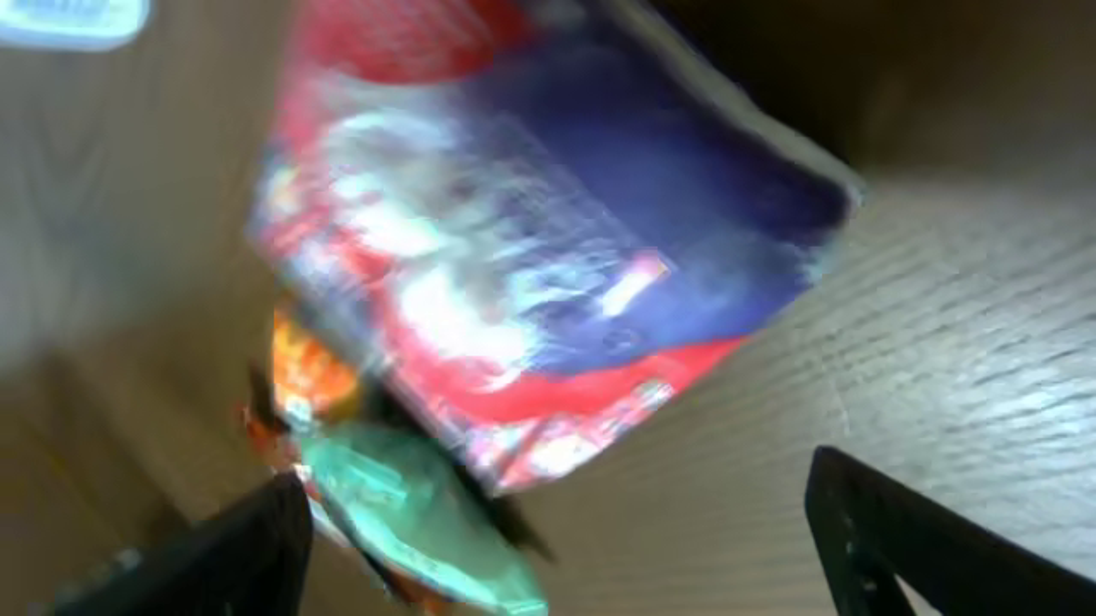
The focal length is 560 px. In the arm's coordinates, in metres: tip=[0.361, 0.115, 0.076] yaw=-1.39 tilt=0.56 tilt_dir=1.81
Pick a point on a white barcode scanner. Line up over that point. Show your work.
White barcode scanner: pixel (52, 33)
Where the gripper would land: (637, 395)
Error right in the image ~ -0.271 m
Error up in the image ~ 0.074 m
Image right, in the arm's axes = (cos(yaw), sin(yaw)) = (cos(-1.39), sin(-1.39)) = (0.180, -0.984)
Image up, in the arm's axes = (-sin(yaw), cos(yaw)) = (0.984, 0.180)
Move = error right * image right + error up * image up = -0.271 * (0.180, -0.984) + 0.074 * (0.984, 0.180) = (0.024, 0.280) m
Goal = tip + move = (0.361, 0.115) + (0.024, 0.280) = (0.385, 0.395) m
Length of the move = sqrt(0.024**2 + 0.280**2) = 0.281 m
Already lined up (within 0.02 m)? 0.281 >= 0.02, so no
